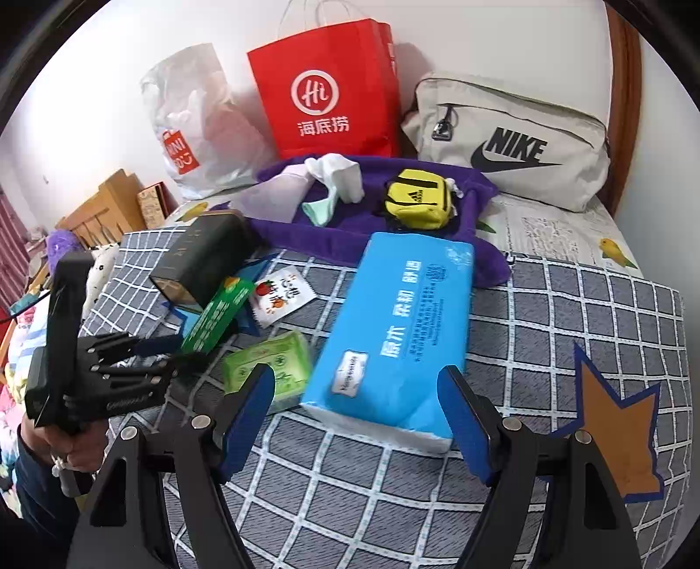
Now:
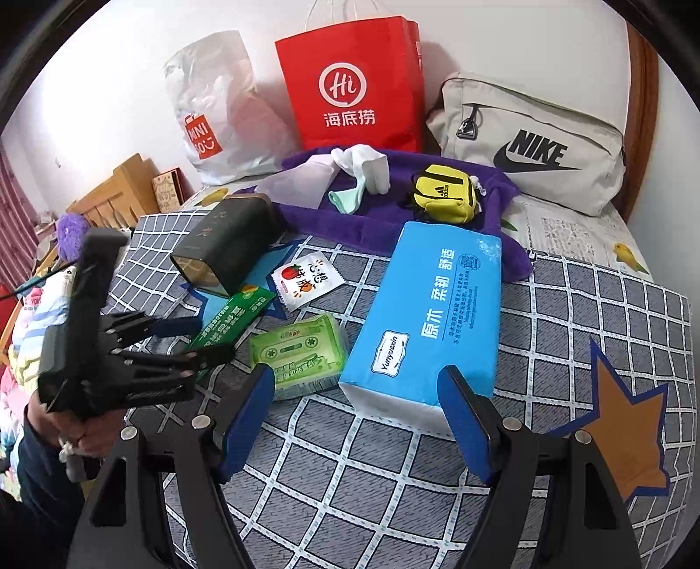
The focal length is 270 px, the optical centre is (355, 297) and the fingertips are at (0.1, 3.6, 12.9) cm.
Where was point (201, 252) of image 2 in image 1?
[177, 272]
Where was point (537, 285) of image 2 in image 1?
[515, 289]
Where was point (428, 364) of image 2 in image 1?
[389, 382]
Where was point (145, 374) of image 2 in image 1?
[119, 385]
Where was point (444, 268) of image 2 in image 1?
[409, 281]
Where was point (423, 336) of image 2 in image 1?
[383, 355]
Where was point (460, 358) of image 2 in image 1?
[422, 377]
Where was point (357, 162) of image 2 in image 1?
[328, 172]
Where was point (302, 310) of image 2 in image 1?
[275, 327]
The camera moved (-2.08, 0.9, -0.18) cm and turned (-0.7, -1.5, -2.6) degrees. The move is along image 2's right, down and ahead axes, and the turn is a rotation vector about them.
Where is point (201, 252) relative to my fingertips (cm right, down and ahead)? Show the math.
Same point in image 1: (177, 272)
Lens distortion: too large to triangulate
Depth by eye ≈ 24.1 cm
Right of the camera ≈ -15.7 cm
Down from the camera ≈ -4.6 cm
Offset = (right, down, depth) - fingertips = (-15.7, -4.6, 24.1) - (0.1, 3.6, 12.9) = (-15.8, -8.2, 11.2) cm
Would closing now pinch that exact spot? no
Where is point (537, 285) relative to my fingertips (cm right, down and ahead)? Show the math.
Same point in image 1: (515, 289)
Lens distortion: too large to triangulate
Depth by eye ≈ 22.6 cm
Right of the camera ≈ 18.2 cm
Down from the camera ≈ -1.3 cm
Offset = (right, down, depth) - fingertips = (18.2, -1.3, 22.6) - (0.1, 3.6, 12.9) = (18.1, -4.9, 9.7) cm
Would closing now pinch that exact spot? no
